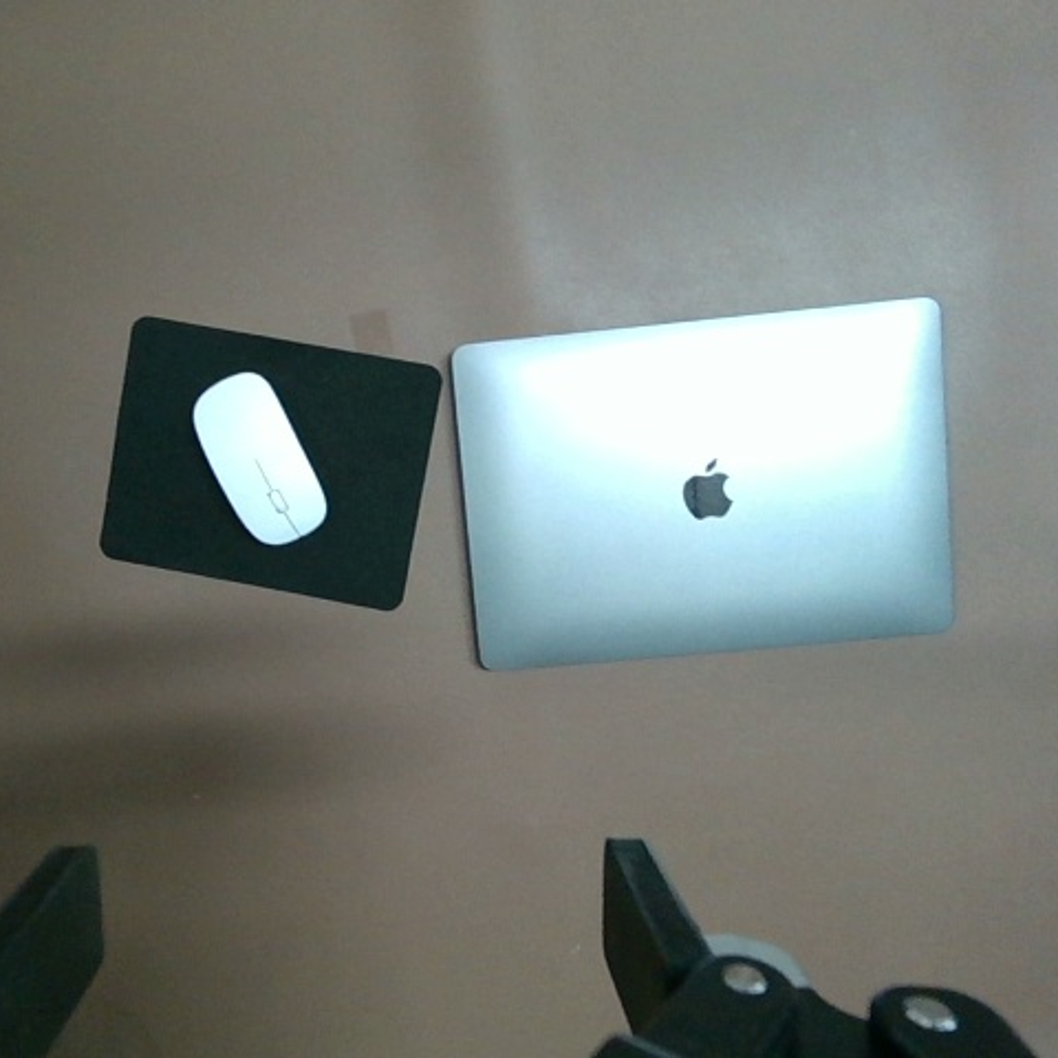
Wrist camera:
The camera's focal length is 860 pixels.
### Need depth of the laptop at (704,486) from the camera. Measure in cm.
53.9 centimeters

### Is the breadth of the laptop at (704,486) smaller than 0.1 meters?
No

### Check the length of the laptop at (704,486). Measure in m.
0.302 meters

